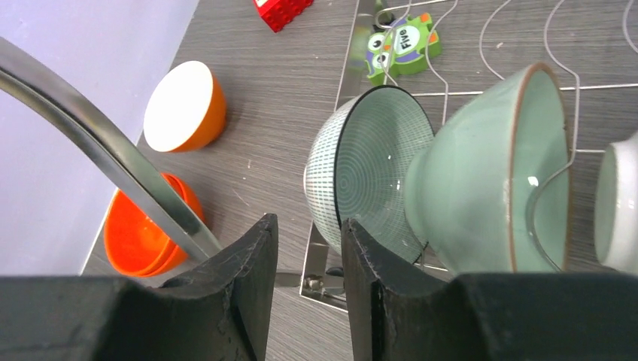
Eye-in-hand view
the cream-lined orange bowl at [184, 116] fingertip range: 297 mm
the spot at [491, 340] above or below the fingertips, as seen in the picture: below
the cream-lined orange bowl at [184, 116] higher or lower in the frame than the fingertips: higher
